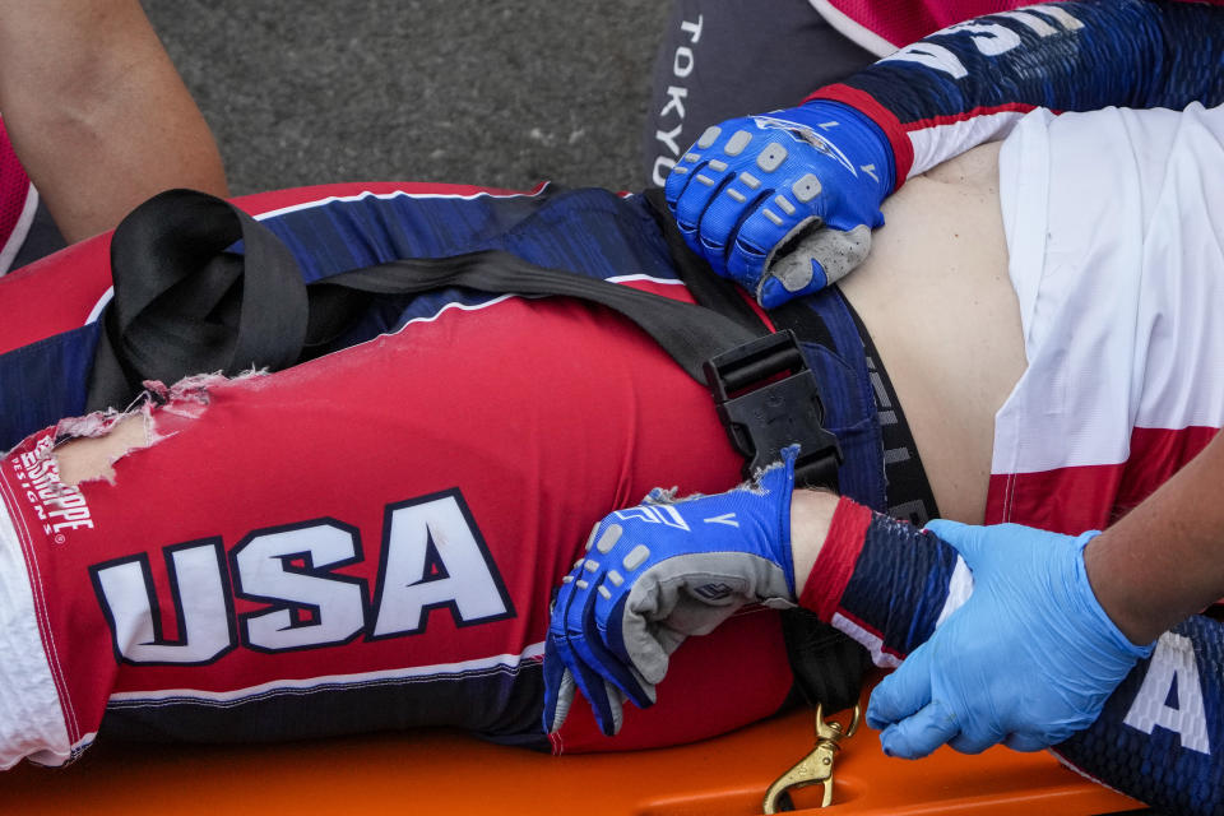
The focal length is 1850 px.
the black plastic buckle z-depth: 44.8 in
the blue cycling glove at x=662, y=590 z-depth: 43.2 in
the blue latex glove at x=1007, y=652 z-depth: 42.5 in
